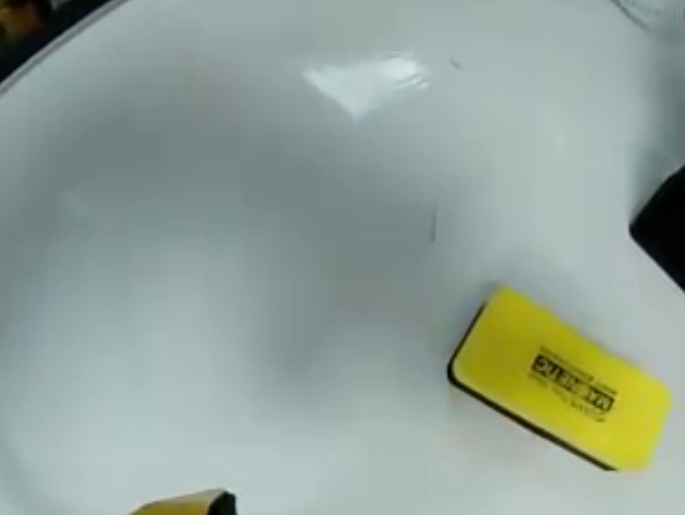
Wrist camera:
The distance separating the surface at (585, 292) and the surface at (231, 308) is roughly 19.1 cm.
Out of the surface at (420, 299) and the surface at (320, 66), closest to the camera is the surface at (420, 299).
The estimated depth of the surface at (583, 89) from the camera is 31.2 cm.
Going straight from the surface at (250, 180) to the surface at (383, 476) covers 16.6 cm.
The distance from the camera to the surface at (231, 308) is 24.0 cm.
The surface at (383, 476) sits 21.1 cm from the camera.
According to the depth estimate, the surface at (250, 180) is 26.8 cm from the camera.
